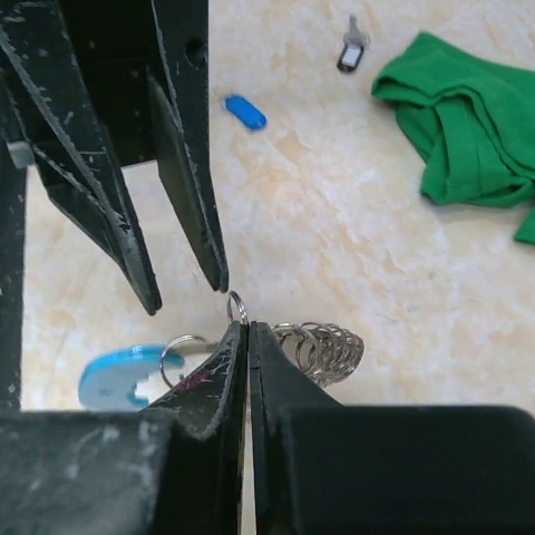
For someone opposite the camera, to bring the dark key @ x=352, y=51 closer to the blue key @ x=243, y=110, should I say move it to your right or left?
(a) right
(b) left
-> (a) right
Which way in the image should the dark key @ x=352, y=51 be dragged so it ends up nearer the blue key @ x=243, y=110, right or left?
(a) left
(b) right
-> (a) left
